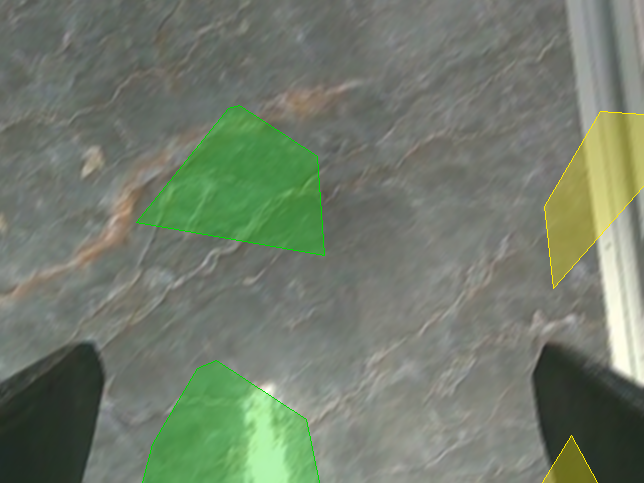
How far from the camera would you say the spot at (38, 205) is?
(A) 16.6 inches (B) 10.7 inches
(B) 10.7 inches
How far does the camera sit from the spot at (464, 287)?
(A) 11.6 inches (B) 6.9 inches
(A) 11.6 inches
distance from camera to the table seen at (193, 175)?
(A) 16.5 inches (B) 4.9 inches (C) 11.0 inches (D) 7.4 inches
(C) 11.0 inches
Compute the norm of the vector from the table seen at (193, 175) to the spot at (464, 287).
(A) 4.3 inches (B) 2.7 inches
(A) 4.3 inches
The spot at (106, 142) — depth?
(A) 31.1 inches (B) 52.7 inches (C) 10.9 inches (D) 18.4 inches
(C) 10.9 inches
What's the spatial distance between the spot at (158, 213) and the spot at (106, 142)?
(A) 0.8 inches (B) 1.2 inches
(B) 1.2 inches
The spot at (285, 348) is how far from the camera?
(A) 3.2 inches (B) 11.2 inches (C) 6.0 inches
(B) 11.2 inches
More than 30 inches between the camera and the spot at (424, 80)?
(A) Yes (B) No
(B) No
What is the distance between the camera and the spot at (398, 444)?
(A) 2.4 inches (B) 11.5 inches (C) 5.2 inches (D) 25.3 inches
(B) 11.5 inches
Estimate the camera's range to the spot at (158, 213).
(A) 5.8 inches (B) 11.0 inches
(B) 11.0 inches
